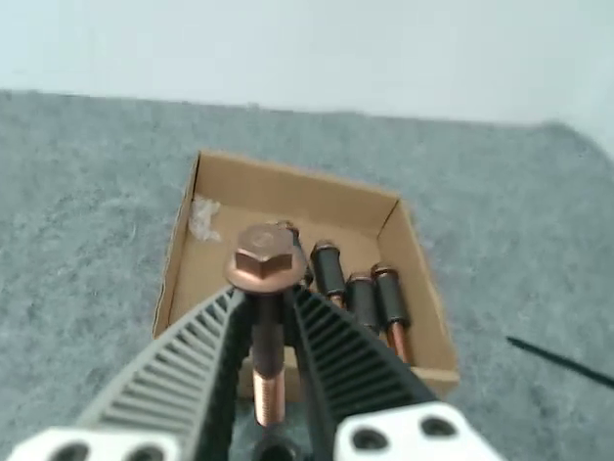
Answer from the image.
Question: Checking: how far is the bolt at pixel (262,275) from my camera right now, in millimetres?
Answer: 109 millimetres

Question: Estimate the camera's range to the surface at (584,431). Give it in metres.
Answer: 0.271 metres

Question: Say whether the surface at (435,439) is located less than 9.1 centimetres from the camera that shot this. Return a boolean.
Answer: true

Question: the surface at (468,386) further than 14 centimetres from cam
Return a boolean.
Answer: true

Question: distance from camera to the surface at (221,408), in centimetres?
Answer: 8.9 centimetres

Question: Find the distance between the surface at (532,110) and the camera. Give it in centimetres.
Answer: 63.1 centimetres

